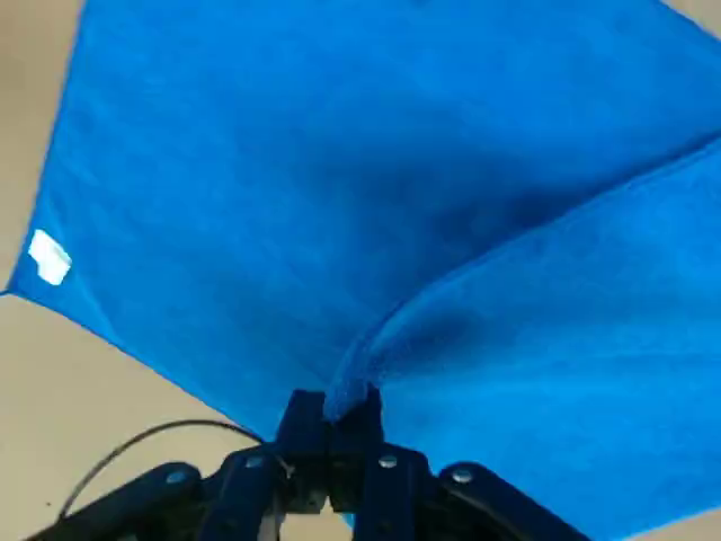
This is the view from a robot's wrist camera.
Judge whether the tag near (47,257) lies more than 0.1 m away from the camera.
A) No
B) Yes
B
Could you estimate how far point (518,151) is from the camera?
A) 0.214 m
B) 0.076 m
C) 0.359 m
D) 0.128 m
A
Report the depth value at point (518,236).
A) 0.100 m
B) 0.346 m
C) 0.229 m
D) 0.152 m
C
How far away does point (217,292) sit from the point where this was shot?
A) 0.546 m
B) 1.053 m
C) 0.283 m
C
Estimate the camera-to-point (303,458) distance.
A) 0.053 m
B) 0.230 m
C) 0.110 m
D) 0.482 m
C
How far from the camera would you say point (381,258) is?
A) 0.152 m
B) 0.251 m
B
